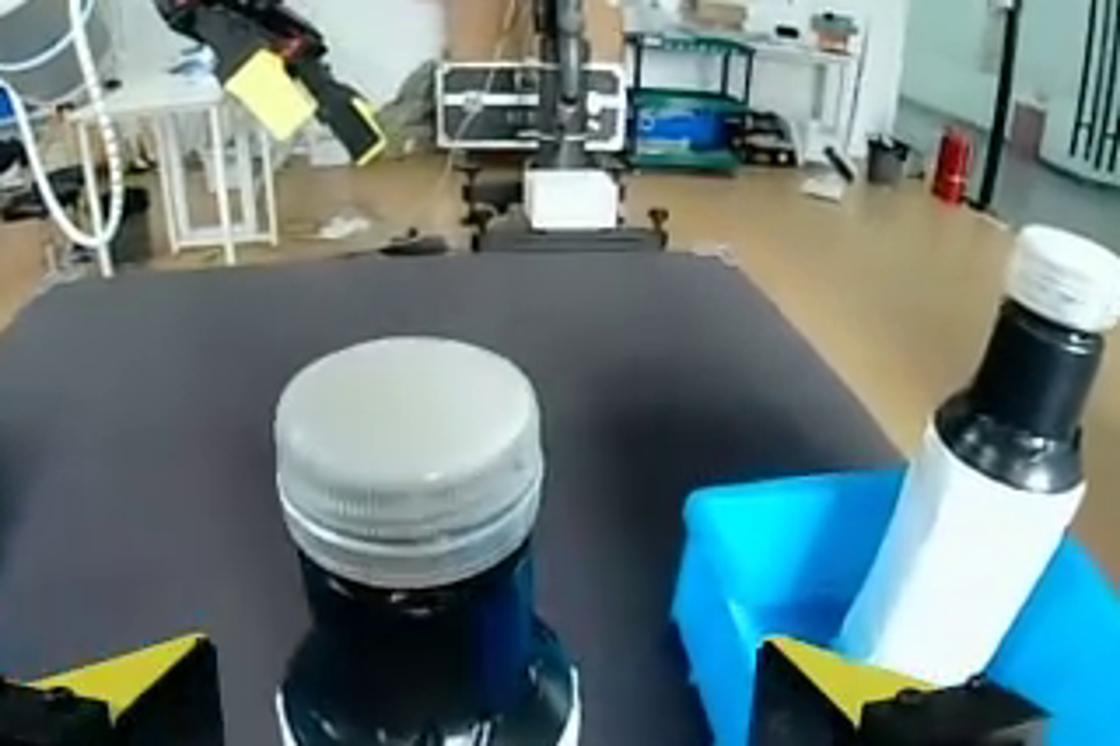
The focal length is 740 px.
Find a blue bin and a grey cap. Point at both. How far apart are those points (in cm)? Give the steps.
Blue bin: pixel (782, 551), depth: about 30.0 cm
Grey cap: pixel (407, 439), depth: about 9.9 cm
Gap in the image plane: about 14.2 cm
Depth gap = 30.0 - 9.9 = 20.1 cm
Straight-line distance = sqrt(gap in the image plane^2 + depth gap^2) = sqrt(14.2^2 + 20.1^2) = 24.6 cm
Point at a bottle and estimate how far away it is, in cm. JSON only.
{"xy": [992, 492], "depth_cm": 19.3}
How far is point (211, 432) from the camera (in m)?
0.431
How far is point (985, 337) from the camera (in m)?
2.269
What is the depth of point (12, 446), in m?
0.402
